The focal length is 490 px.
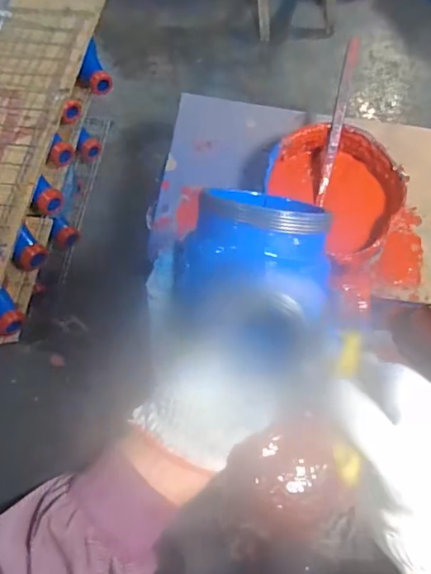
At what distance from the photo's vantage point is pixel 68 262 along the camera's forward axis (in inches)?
35.24

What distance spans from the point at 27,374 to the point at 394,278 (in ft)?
1.451

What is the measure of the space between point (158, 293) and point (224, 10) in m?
1.066

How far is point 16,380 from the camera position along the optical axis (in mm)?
340

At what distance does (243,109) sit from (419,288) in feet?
1.095

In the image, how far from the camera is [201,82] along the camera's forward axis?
107.1 centimetres

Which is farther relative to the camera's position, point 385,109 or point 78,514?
point 385,109

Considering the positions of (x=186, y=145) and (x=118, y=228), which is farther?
(x=118, y=228)

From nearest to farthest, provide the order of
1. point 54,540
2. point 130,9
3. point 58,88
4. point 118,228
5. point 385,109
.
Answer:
1. point 54,540
2. point 58,88
3. point 118,228
4. point 385,109
5. point 130,9

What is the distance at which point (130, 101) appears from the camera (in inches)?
40.87

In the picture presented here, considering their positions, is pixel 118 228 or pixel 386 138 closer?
pixel 386 138

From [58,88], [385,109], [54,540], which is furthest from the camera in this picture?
[385,109]

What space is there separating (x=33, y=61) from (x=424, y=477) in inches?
32.86

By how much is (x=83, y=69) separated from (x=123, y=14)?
37.7 centimetres

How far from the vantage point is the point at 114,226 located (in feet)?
3.076

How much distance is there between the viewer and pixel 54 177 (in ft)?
2.763

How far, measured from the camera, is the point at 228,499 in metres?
0.718

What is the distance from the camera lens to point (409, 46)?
3.565 feet

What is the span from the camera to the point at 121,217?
94.4 centimetres

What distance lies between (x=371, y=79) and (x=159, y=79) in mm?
465

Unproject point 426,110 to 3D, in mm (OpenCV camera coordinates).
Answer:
(460, -383, 1034)

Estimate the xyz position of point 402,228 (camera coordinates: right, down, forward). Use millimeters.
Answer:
(247, -78, 628)

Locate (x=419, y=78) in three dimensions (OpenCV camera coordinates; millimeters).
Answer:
(453, -461, 1053)
